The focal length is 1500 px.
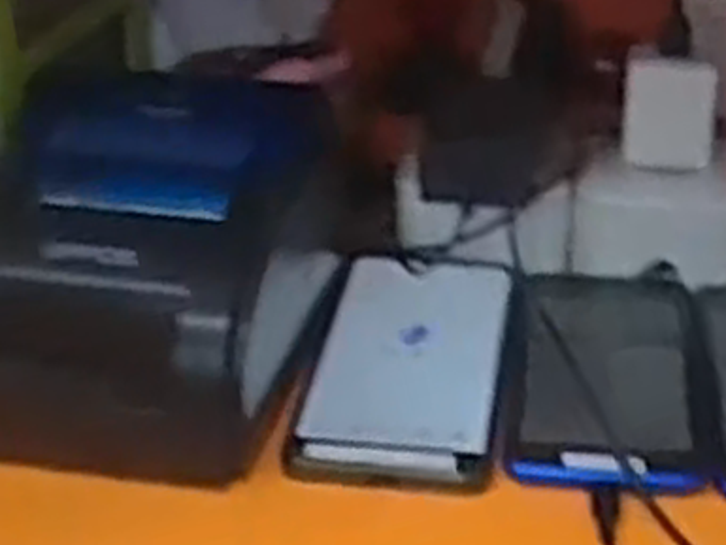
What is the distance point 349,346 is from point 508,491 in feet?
0.38

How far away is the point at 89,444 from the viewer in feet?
1.80

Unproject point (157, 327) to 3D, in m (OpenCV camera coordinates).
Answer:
(-0.074, 0.020, 0.538)

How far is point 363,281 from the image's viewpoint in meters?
0.68

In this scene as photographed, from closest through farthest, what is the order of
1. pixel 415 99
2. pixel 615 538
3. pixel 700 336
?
pixel 615 538, pixel 700 336, pixel 415 99

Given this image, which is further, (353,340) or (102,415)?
(353,340)

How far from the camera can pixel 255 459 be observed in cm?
55.4

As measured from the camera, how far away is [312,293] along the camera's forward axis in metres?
0.63

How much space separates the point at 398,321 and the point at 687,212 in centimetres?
14.9

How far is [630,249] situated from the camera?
27.35 inches

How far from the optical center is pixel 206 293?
0.54m

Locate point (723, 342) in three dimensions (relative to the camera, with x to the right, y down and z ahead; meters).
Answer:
(0.152, 0.029, 0.632)

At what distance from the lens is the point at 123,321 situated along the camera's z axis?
0.54 metres

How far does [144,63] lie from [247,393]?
27.4 cm

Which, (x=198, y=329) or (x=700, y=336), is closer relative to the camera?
(x=198, y=329)

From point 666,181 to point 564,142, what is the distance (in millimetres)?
57

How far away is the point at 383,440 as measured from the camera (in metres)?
0.57

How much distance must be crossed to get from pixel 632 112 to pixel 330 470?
24.2 centimetres

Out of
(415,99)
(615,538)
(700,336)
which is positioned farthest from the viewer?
(415,99)

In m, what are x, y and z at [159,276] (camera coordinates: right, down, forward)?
(-0.074, 0.001, 0.549)

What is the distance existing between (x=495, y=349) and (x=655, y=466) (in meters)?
0.10

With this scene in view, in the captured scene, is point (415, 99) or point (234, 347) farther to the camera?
point (415, 99)

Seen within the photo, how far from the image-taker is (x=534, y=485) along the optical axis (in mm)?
547
